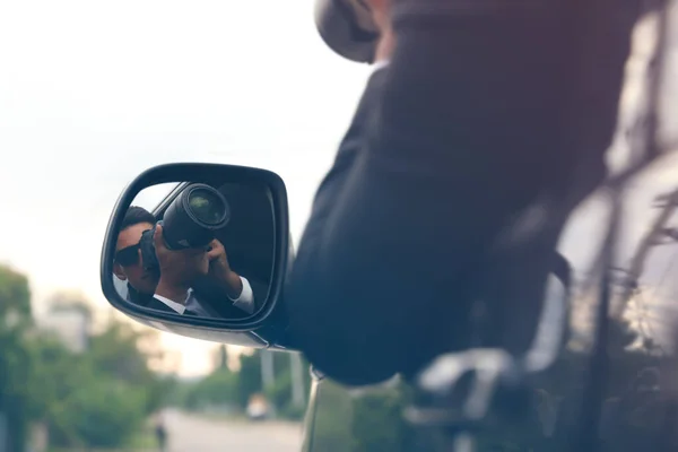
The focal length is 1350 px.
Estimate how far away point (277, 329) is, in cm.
156.0
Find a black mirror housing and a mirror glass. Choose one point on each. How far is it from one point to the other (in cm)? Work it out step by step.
Black mirror housing: pixel (277, 255), depth ~ 154.0 cm
Mirror glass: pixel (197, 249), depth ~ 154.1 cm
Gap across the image ~ 9.2 cm
Depth gap = 154.1 - 154.0 = 0.1 cm
Distance = sqrt(gap across the image**2 + depth gap**2) = sqrt(9.2**2 + 0.1**2) = 9.2 cm
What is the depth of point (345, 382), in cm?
149.1
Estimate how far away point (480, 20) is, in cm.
134.9
